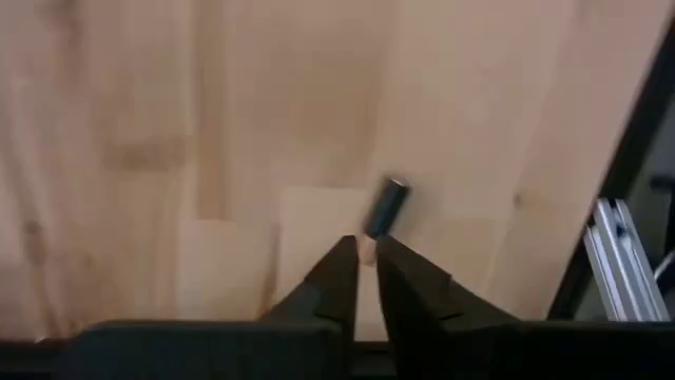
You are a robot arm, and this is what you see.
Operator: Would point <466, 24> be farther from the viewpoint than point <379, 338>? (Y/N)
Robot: N
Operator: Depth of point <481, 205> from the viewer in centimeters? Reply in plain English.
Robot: Depth: 20.0 cm.
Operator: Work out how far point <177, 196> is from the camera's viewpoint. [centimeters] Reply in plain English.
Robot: Around 17.4 cm.
